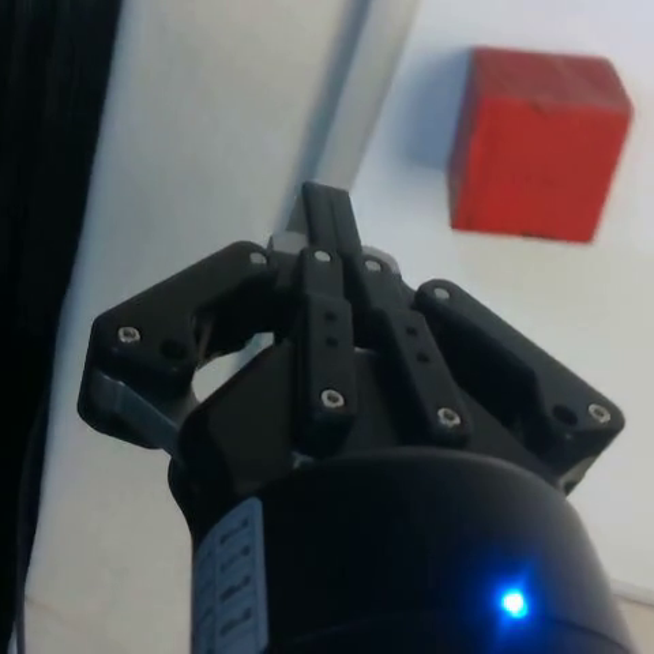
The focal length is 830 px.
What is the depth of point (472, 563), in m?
0.105
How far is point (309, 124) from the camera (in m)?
0.351
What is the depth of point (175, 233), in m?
0.397
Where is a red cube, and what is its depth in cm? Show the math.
Pixel: (542, 126)
Opposite edges: (531, 235), (550, 53)
Apparent span = √((550 − 531)² + (235 − 53)²) = 183 px
Real span ≈ 6.6 cm
Distance from the camera = focal length × real span ÷ apparent span = 830 × 6.6 ÷ 183 = 29.9 cm
